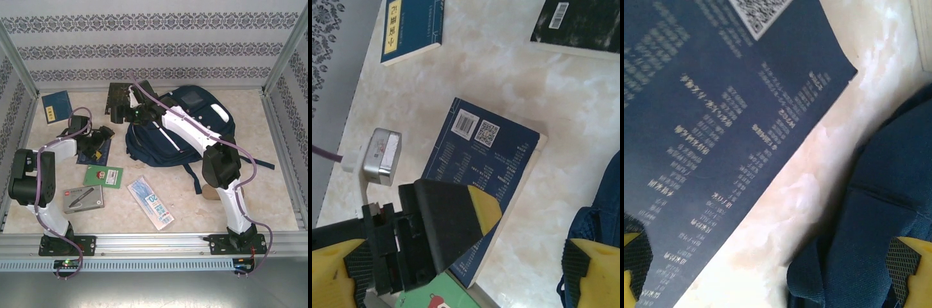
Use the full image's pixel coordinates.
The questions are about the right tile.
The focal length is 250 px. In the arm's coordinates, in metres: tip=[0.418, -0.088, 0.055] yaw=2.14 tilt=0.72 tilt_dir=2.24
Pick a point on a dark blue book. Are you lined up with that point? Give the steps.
Dark blue book: pixel (662, 128)
Going straight down, the gripper lands at: (726, 212)
Error right in the picture ≈ -0.022 m
Error up in the picture ≈ 0.044 m
Picture right, in the arm's axes = (cos(yaw), sin(yaw)) = (cos(2.14), sin(2.14)) = (-0.539, 0.842)
Picture up, in the arm's axes = (-sin(yaw), cos(yaw)) = (-0.842, -0.539)
Move = error right × picture right + error up × picture up = -0.022 × (-0.539, 0.842) + 0.044 × (-0.842, -0.539) = (-0.025, -0.042) m
Goal = tip + move = (0.418, -0.088) + (-0.025, -0.042) = (0.393, -0.130) m
Distance to move = √((-0.025)² + (-0.042)²) = 0.049 m
Lined up (within 0.02 m)? 0.049 ≥ 0.02, so no
